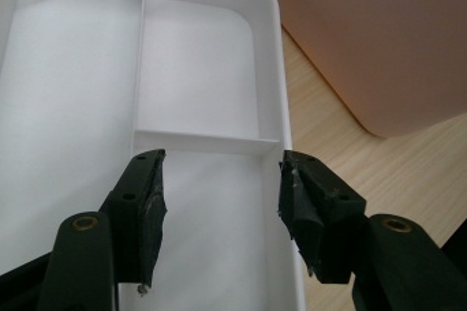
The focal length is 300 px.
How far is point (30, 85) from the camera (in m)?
0.163
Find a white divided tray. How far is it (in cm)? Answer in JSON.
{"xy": [100, 78], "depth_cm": 17.2}
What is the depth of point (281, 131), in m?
0.162
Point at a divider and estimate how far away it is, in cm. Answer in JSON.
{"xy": [148, 138], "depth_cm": 15.3}
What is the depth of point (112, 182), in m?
0.158
